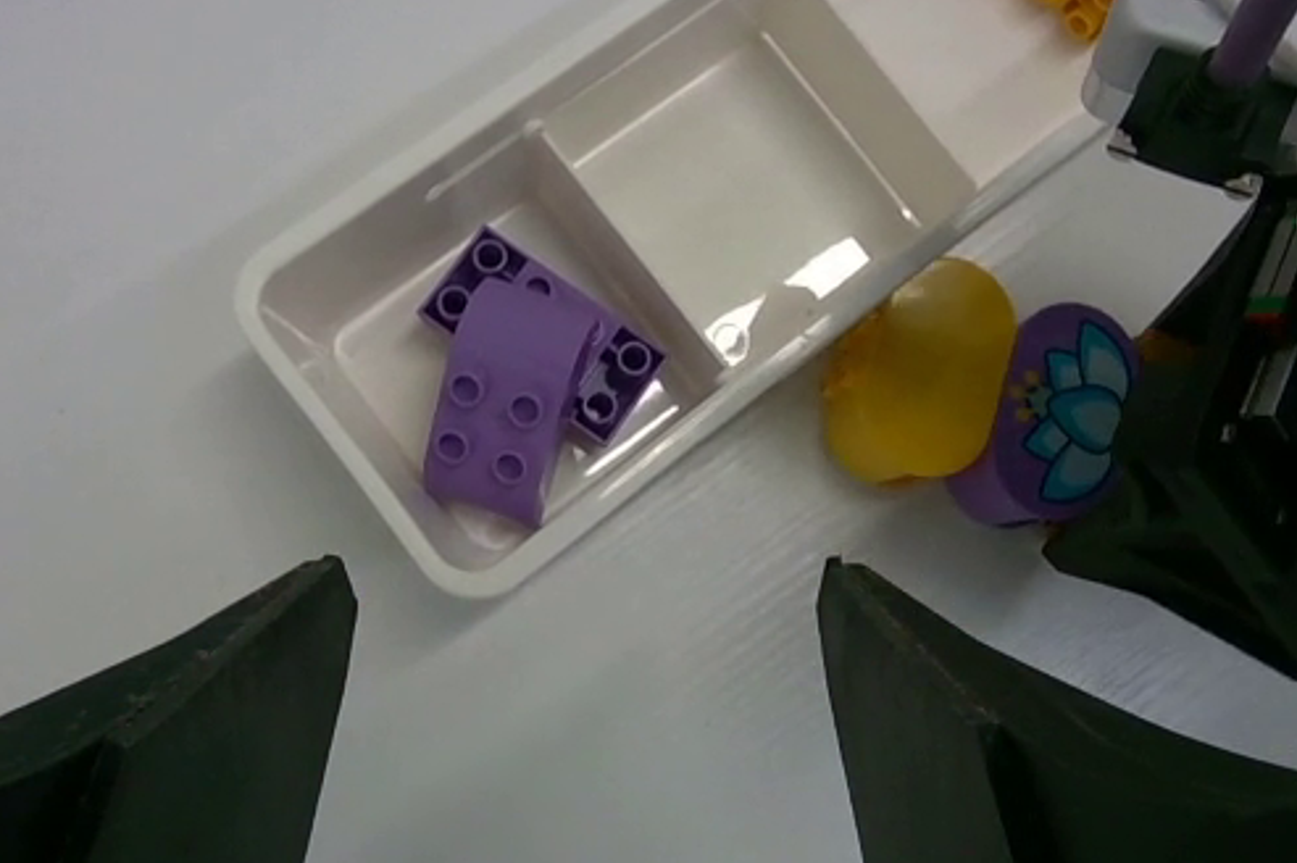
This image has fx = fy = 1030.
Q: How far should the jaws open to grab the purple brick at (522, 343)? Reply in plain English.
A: I'd say 1.3 inches.
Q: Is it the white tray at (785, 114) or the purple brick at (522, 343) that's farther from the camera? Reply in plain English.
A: My answer is the white tray.
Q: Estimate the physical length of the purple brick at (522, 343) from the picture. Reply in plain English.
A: Roughly 2.2 inches.
